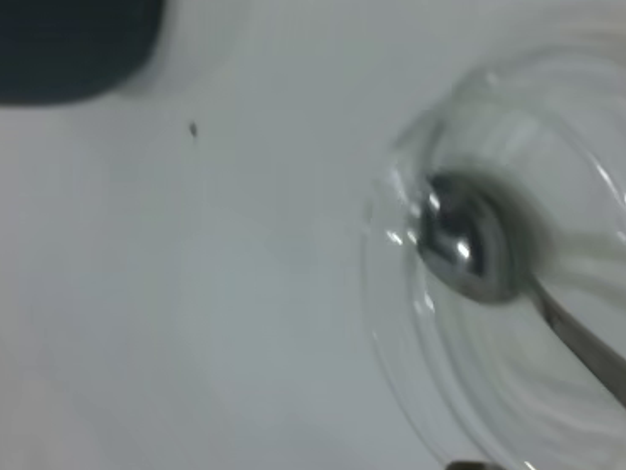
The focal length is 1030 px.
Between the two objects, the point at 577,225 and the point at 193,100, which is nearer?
the point at 577,225

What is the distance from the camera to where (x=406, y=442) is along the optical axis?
254 mm

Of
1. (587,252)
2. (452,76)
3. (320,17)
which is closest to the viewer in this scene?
(587,252)

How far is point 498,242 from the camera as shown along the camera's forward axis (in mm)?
212

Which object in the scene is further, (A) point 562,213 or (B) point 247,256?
(B) point 247,256

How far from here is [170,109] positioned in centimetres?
33.5

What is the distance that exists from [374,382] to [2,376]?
0.32 meters

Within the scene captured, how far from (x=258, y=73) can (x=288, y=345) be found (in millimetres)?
78

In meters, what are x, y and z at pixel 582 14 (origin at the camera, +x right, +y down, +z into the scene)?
(0.050, -0.041, 0.190)

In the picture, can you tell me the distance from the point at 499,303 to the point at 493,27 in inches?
2.27

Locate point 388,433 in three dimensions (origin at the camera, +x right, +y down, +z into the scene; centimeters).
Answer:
(1.9, 5.1, 26.0)

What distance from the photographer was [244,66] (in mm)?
293

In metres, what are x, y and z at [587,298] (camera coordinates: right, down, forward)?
(0.053, 0.012, 0.199)

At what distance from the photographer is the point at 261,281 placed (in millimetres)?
302

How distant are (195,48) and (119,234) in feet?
0.32

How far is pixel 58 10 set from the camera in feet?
0.98

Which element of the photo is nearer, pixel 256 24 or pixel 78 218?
pixel 256 24

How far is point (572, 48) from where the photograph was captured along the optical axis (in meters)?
0.19

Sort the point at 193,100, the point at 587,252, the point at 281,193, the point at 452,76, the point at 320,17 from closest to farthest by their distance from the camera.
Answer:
1. the point at 587,252
2. the point at 452,76
3. the point at 320,17
4. the point at 281,193
5. the point at 193,100

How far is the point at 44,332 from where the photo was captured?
47.0 cm

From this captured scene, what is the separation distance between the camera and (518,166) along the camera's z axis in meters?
0.21

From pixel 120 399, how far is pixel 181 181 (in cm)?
11.3

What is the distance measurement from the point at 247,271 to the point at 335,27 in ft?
0.28
